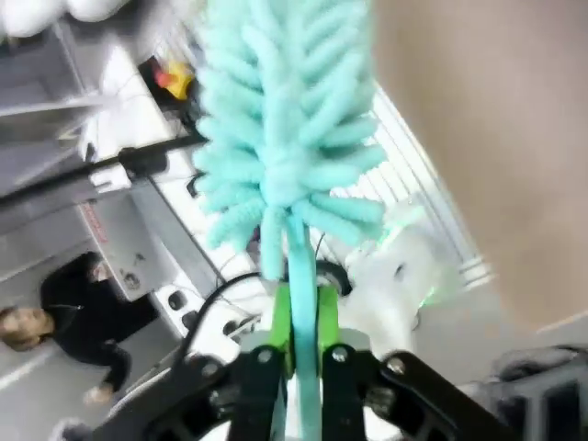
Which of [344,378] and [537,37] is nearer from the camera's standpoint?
[344,378]

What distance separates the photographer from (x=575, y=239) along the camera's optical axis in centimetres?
35.9

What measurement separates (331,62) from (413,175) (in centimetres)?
56.0

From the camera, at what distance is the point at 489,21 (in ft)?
1.07

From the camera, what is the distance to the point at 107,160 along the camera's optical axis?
415 millimetres

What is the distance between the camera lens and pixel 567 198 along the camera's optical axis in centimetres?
35.2

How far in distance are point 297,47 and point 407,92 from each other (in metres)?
0.40

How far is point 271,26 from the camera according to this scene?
0.10 meters

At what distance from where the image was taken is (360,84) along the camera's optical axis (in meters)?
0.10

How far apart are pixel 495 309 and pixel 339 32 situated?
1579mm

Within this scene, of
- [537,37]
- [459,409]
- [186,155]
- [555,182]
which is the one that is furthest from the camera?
[186,155]

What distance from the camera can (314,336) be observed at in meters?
0.12

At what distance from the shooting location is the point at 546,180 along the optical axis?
1.193ft

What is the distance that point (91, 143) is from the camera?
108.0 centimetres

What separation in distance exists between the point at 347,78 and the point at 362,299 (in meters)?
0.41

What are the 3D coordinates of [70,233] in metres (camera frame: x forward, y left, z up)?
(2.511, 2.006, -0.065)

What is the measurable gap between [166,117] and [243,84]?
0.88 metres

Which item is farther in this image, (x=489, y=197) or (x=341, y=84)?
(x=489, y=197)

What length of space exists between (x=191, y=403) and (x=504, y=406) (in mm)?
1742

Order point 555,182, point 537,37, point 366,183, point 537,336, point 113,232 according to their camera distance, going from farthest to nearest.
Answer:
point 537,336 > point 113,232 > point 366,183 > point 555,182 > point 537,37

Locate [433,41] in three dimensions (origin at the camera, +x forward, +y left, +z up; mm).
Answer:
(383, -193, 256)

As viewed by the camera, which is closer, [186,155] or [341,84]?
[341,84]

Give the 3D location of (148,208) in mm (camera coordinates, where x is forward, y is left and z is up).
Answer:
(969, 455, 58)
